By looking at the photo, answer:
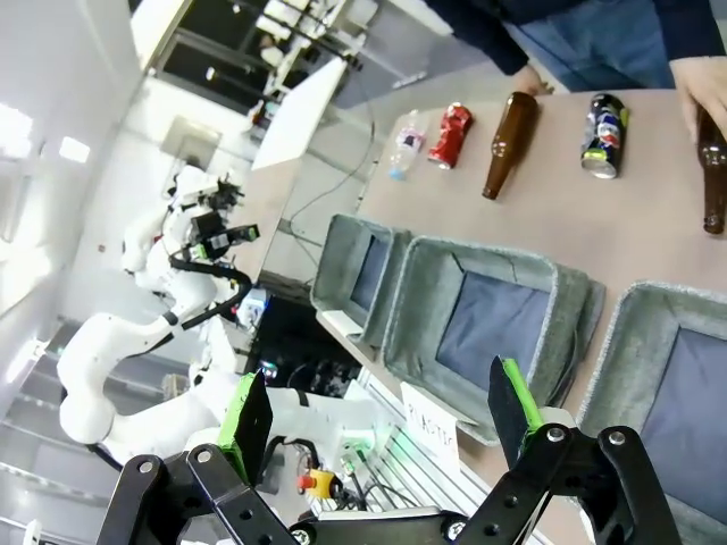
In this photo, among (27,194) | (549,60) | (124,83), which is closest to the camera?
(549,60)

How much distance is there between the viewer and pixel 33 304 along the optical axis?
3611 millimetres

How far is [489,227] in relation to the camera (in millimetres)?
665

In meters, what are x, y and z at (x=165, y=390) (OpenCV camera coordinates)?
(-2.462, 1.350, 4.632)

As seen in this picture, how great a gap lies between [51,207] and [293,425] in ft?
13.96

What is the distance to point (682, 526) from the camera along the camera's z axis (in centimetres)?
26.0

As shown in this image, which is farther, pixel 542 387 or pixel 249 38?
pixel 249 38

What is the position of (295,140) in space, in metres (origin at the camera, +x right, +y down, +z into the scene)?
(-0.348, -0.720, 2.025)

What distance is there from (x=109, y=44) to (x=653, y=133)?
483.7 cm

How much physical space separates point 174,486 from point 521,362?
1.666ft

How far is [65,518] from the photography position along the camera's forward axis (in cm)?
222.7

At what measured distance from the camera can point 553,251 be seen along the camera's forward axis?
538mm

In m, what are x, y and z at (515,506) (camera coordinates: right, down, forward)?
(0.033, 0.049, 0.077)

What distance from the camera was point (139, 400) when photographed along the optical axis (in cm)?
434.0

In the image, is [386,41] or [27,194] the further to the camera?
[386,41]

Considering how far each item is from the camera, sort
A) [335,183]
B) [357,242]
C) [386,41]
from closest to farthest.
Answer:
[357,242] → [335,183] → [386,41]

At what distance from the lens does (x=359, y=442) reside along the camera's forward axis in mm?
928

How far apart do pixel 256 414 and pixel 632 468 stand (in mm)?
112

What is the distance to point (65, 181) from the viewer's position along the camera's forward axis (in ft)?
11.89

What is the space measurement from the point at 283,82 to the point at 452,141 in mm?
4050

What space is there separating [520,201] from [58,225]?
4917 mm

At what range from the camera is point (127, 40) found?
3.67 meters

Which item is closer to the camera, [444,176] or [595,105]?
[595,105]
